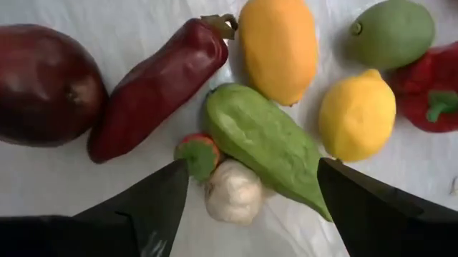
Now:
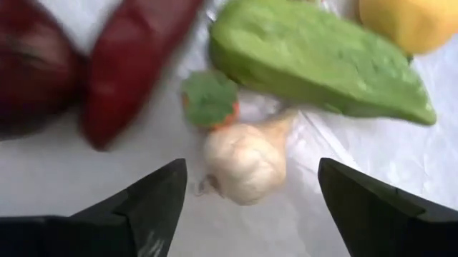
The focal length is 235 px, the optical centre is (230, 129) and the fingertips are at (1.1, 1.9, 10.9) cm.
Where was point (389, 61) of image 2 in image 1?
[316, 171]
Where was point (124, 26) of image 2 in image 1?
[143, 88]
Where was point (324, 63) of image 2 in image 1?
[272, 156]
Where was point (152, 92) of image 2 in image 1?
[151, 133]
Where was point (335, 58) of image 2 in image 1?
[282, 155]
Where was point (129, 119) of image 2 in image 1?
[127, 149]
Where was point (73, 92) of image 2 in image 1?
[93, 121]
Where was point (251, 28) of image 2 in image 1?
[233, 116]
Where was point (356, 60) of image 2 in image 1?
[294, 161]
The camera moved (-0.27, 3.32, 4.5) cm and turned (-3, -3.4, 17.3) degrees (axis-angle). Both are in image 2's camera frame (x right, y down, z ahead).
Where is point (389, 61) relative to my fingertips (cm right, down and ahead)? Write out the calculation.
Match in image 1: (316, 171)
Lens distortion: small
Corrected for the turn = (316, 171) rotated by (3, 3.4, -17.3) degrees = (339, 129)
Disparity in y = 129 - 61 = 68 px
Pixels from centre = 129 - 129 = 0 px
Depth = (focal length * move down - pixels from centre * move ahead) / disparity = (235 * 3.32 - 0 * 4.5) / 68 = (780.2 - 0) / 68 = 780.2 / 68 = 11.5 cm
Right of the camera = (x - centre x) * depth / focal length = (389 - 230) * 11.5 / 235 = 7.8 cm
Down from the camera = (y - centre y) * depth / focal length = (61 - 129) * 11.5 / 235 = -3.3 cm
Offset = (right, down, depth) - fingertips = (7.8, -3.3, 11.5) - (1.1, 1.9, 10.9) = (6.7, -5.2, 0.6) cm
Between the fingers? no
